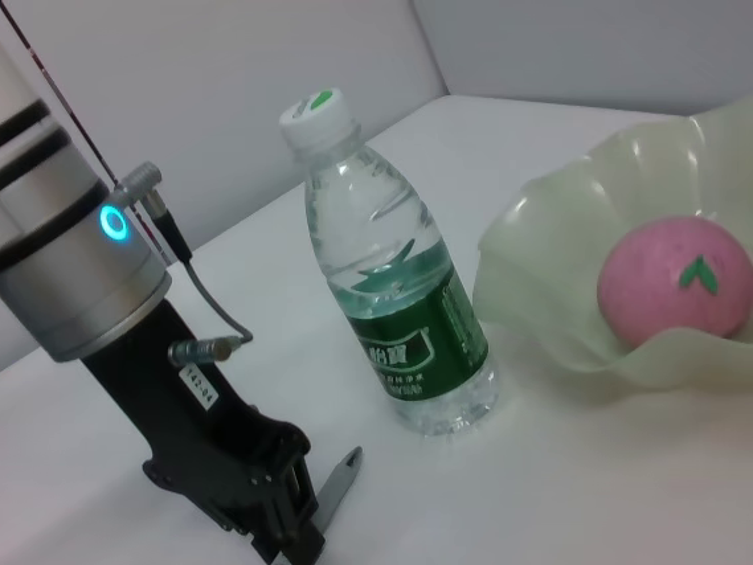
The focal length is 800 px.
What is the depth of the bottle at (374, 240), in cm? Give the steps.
Physical size ≈ 18.2 cm
Endpoints: (304, 99), (468, 427)
Size in pixels = sqrt((468 - 304)^2 + (427 - 99)^2) = 367 px
Depth = focal length * physical size / size in pixels = 800 * 18.2 / 367 = 39.7 cm
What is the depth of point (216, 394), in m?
0.33
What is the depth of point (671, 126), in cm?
46.4
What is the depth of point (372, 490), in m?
0.41
